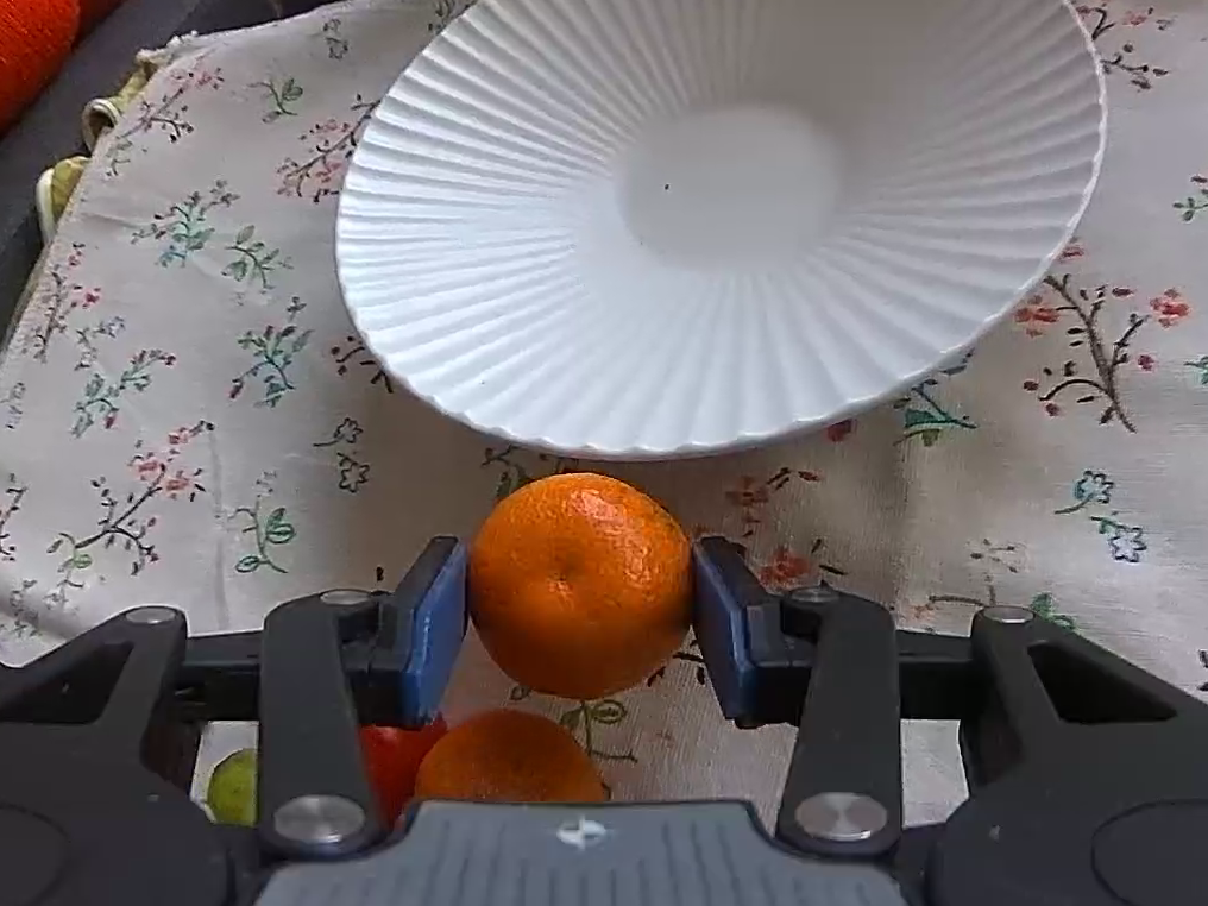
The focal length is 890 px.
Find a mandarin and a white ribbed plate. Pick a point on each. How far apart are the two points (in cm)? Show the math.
Mandarin: at (574, 567), depth ≈ 12.8 cm
White ribbed plate: at (734, 165), depth ≈ 25.5 cm
Gap across the image ≈ 9.9 cm
Depth gap = 25.5 − 12.8 = 12.7 cm
Total distance = √(gap across the image² + depth gap²) = √(9.9² + 12.7²) = 16.1 cm
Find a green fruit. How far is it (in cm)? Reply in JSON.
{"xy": [231, 787], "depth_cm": 17.7}
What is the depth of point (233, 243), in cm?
34.1
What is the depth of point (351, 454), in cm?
25.1
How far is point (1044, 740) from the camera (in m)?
0.062
